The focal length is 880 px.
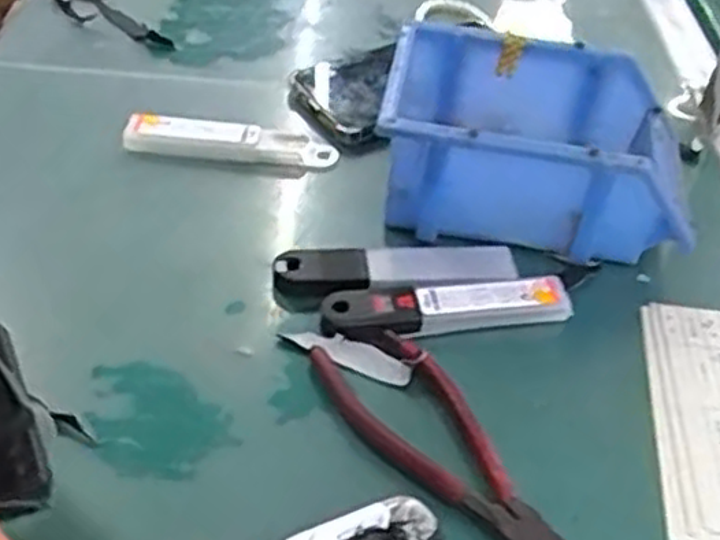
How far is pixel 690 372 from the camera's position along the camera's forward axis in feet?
1.458

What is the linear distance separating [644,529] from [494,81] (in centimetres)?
28.8

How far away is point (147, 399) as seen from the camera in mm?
409

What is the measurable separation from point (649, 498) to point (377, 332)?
14.9cm

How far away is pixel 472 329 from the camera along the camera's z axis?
1.482 ft

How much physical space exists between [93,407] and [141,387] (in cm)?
2.3

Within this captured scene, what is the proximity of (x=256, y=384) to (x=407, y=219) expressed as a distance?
135 millimetres

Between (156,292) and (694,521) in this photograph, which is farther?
(156,292)

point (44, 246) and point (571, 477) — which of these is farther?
point (44, 246)

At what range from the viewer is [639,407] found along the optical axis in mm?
426

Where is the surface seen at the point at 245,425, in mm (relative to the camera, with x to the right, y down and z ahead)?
(-52, 71, 404)

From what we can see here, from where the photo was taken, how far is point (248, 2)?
70.5 centimetres

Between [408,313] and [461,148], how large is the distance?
8.9cm

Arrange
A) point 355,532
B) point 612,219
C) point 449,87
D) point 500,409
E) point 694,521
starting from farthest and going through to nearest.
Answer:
point 449,87 > point 612,219 > point 500,409 > point 694,521 > point 355,532

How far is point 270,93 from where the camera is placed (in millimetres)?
596

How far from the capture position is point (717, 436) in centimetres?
41.5

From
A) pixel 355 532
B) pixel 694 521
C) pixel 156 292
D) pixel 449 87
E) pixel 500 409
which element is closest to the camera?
pixel 355 532

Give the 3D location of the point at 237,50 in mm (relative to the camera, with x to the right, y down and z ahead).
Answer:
(-87, -157, 637)

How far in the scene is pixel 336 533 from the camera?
33.7cm

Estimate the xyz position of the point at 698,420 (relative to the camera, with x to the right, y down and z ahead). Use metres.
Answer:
(0.166, 0.074, 0.425)

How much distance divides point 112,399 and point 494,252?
21.5 centimetres

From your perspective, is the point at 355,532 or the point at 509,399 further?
the point at 509,399

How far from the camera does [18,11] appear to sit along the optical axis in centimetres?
66.1
